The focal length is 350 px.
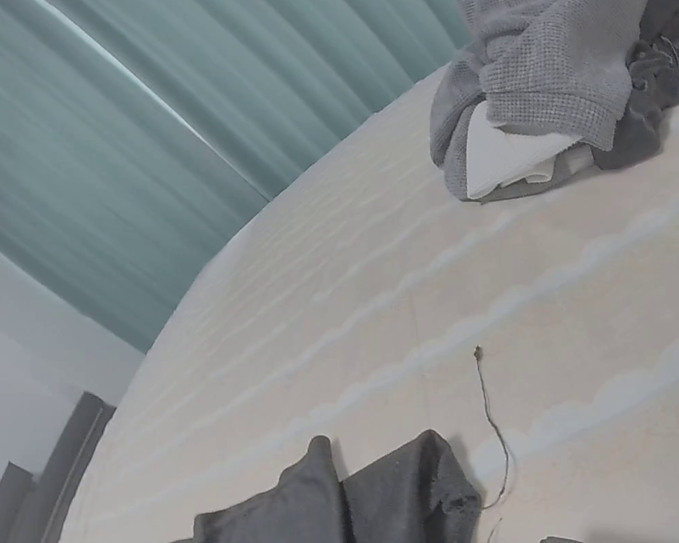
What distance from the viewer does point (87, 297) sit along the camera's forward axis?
2.191 m

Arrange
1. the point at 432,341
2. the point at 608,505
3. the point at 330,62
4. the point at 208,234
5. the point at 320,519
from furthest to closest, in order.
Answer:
1. the point at 208,234
2. the point at 330,62
3. the point at 432,341
4. the point at 320,519
5. the point at 608,505

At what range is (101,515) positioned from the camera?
48.6 cm

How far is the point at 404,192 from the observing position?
16.43 inches

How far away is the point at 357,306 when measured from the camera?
303mm

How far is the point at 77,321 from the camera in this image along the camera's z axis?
7.210ft

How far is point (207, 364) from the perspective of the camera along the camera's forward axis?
0.524m

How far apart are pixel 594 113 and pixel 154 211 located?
1972mm

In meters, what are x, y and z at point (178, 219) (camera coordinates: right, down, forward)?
(-0.818, -0.290, 1.804)

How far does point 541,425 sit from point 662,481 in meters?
0.053

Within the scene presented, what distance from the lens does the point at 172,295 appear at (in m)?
2.118

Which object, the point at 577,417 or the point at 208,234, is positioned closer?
the point at 577,417

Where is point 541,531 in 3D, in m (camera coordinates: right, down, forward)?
(0.072, 0.088, 0.091)

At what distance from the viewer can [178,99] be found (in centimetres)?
147.4

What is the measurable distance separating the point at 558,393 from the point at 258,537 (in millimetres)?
188

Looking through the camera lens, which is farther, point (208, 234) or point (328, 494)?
point (208, 234)

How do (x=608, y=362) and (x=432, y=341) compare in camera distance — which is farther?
(x=432, y=341)

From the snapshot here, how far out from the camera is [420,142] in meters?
0.531

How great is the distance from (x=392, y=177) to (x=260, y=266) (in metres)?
0.324

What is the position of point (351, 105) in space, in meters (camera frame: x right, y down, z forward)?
(0.040, -0.661, 1.412)

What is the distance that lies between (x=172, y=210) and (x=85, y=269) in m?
0.855

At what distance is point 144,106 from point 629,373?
1.877 m

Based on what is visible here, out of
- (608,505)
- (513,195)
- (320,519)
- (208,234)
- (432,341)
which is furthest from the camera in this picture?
(208,234)
